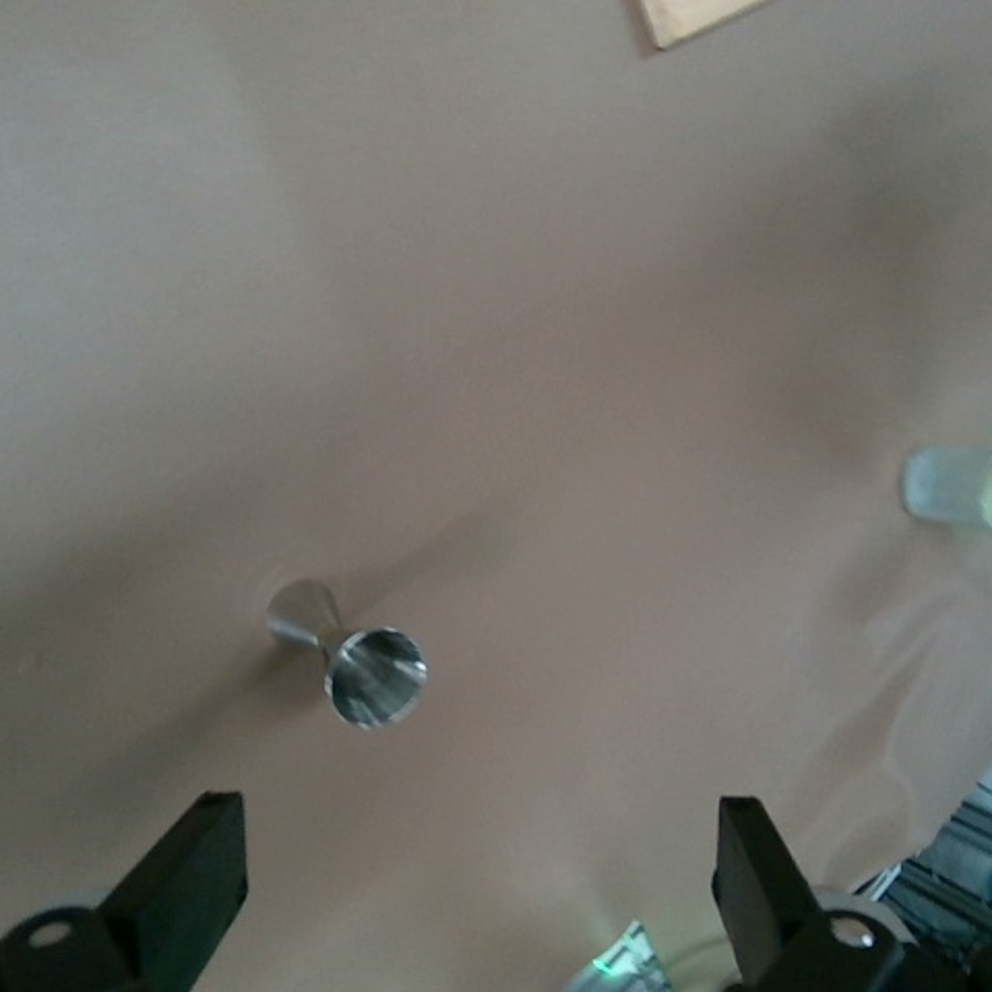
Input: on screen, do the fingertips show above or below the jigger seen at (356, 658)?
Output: Below.
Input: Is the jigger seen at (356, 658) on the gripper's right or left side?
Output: Left.
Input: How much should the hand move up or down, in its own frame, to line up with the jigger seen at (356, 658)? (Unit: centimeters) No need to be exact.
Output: 3 centimeters down.
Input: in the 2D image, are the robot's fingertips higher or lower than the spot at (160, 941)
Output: Higher.
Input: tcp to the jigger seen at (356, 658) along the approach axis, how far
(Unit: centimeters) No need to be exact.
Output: 21 centimeters.
